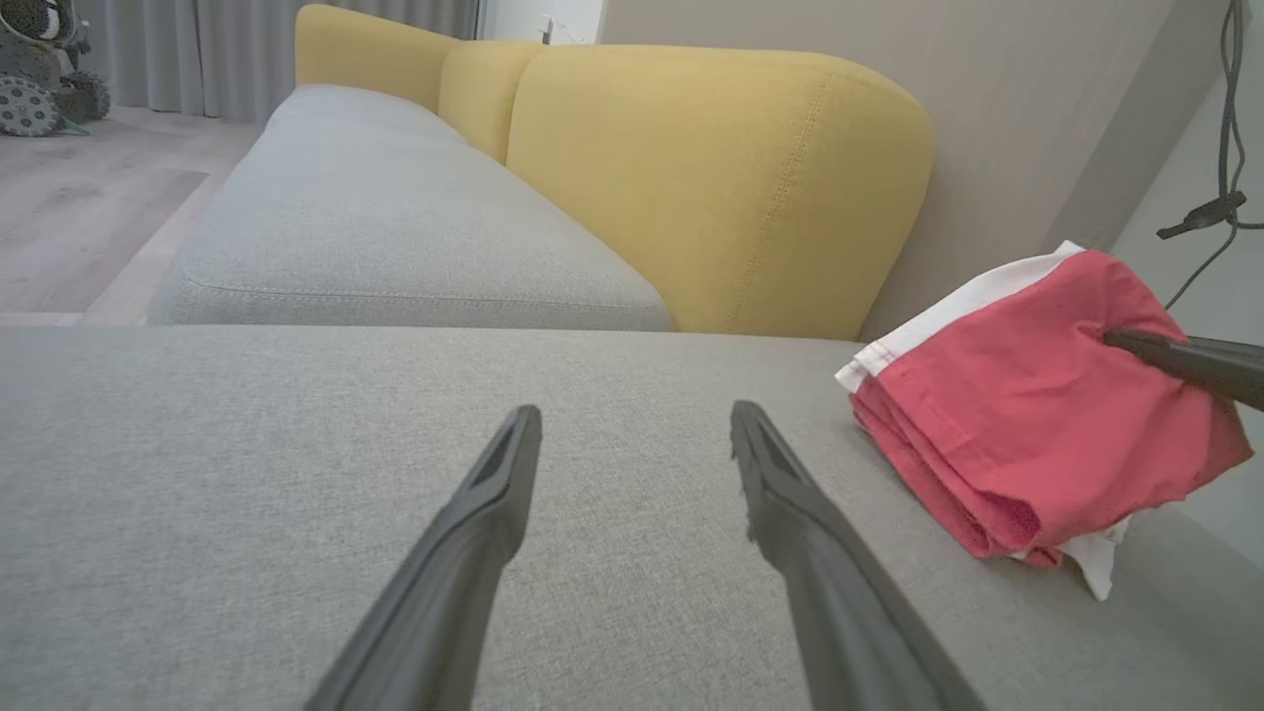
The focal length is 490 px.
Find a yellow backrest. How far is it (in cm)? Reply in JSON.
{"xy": [711, 179], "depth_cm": 65.7}
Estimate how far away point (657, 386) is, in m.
0.334
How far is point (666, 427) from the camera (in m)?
0.288
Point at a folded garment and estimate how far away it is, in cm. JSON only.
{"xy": [1036, 424], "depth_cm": 26.2}
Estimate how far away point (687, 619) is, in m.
0.181
